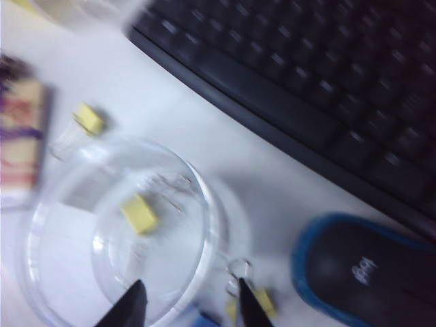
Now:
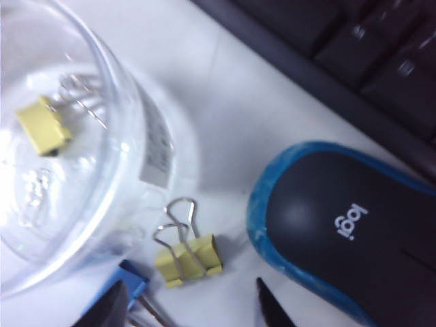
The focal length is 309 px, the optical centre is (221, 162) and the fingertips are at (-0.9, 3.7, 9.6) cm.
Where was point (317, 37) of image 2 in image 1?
[327, 140]
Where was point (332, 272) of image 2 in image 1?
[356, 308]
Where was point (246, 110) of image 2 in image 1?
[280, 192]
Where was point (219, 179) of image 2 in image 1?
[265, 244]
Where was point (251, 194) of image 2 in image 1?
[291, 254]
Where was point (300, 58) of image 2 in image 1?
[318, 156]
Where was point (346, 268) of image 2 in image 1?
[365, 303]
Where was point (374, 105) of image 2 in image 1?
[375, 186]
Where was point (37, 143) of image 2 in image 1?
[135, 226]
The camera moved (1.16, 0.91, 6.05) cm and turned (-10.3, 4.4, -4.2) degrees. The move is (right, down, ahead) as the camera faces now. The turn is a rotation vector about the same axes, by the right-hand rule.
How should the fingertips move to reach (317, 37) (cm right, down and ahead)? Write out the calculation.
Same point in image 1: (327, 140)
Lens distortion: small
Corrected for the turn = (327, 140) rotated by (10.3, -4.4, 4.2) degrees = (307, 91)
Shift in y = 91 - 37 = 54 px
Pixels from centre = 91 - 162 = -71 px
Depth = (focal length × move down - pixels from centre × move ahead) / shift = (309 × 0.91 - (-71) × 6.05) / 54 = (281.19 - (-429.55)) / 54 = 710.74 / 54 = 13.2 cm
Right of the camera = (x - centre x) × depth / focal length = (317 - 221) × 13.2 / 309 = 4.1 cm
Down from the camera = (y - centre y) × depth / focal length = (37 - 162) × 13.2 / 309 = -5.3 cm
From the fingertips = (right, down, depth) - fingertips = (4.1, -5.3, 13.2) - (-0.9, 3.7, 9.6) = (5.0, -9.0, 3.6) cm
Between the fingers? no
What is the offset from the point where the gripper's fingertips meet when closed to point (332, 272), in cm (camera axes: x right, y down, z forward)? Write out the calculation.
Same point in image 1: (356, 308)
Lens distortion: small
Corrected for the turn = (356, 308) rotated by (10.3, -4.4, 4.2) degrees = (313, 249)
Shift in y = 249 - 272 = -23 px
Pixels from centre = 249 - 162 = 87 px
Depth = (focal length × move down - pixels from centre × move ahead) / shift = (309 × 0.91 - 87 × 6.05) / (-23) = (281.19 - 526.35) / (-23) = -245.16 / (-23) = 10.7 cm
Right of the camera = (x - centre x) × depth / focal length = (332 - 221) × 10.7 / 309 = 3.8 cm
Down from the camera = (y - centre y) × depth / focal length = (272 - 162) × 10.7 / 309 = 3.8 cm
From the fingertips = (right, down, depth) - fingertips = (3.8, 3.8, 10.7) - (-0.9, 3.7, 9.6) = (4.7, 0.1, 1.1) cm
Between the fingers? maybe
